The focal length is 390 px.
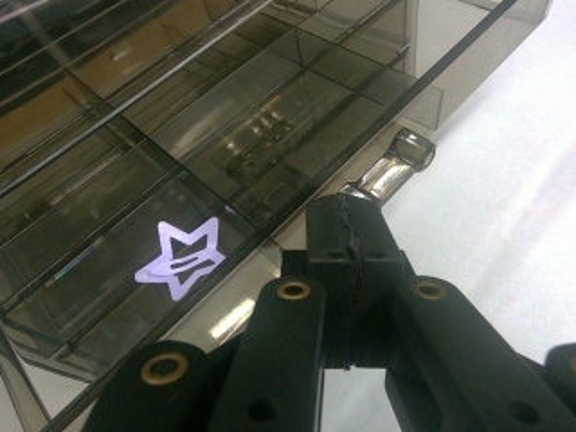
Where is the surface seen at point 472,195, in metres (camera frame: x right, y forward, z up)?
(0.093, 0.194, 0.010)

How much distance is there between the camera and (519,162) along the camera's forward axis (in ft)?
0.652

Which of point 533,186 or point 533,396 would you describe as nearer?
point 533,396

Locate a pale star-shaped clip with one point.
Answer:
(179, 260)

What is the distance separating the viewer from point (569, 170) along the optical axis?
0.625 ft

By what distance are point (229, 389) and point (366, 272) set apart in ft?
0.119

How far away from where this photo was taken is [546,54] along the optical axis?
0.780 feet

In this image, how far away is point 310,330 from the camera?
0.062 m

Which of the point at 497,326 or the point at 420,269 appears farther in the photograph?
the point at 420,269

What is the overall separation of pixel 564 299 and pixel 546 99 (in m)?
0.123

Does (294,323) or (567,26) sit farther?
(567,26)

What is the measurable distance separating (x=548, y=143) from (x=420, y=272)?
104 mm

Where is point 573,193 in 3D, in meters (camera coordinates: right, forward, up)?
(0.139, 0.183, 0.011)

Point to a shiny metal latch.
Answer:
(393, 166)

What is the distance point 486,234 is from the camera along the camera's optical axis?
0.592 ft

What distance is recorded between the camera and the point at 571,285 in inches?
6.31

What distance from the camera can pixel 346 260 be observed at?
0.078 metres

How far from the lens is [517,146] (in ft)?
0.671

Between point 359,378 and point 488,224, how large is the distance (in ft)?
0.313
